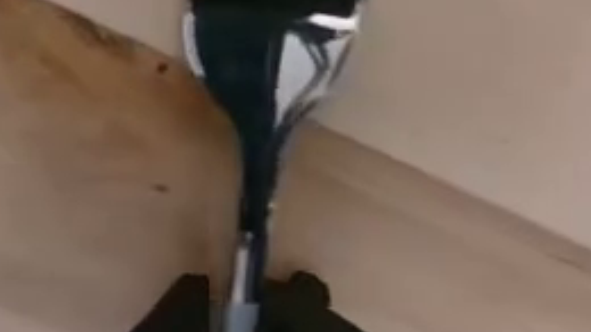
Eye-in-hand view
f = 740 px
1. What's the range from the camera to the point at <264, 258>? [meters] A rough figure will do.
0.09 meters
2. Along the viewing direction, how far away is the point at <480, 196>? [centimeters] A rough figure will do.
9 centimeters
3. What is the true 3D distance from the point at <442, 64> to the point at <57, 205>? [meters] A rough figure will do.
0.04 meters
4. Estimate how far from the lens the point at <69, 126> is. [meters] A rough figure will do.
0.08 meters
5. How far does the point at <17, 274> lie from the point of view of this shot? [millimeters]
86 millimeters
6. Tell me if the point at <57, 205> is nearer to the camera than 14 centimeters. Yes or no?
Yes
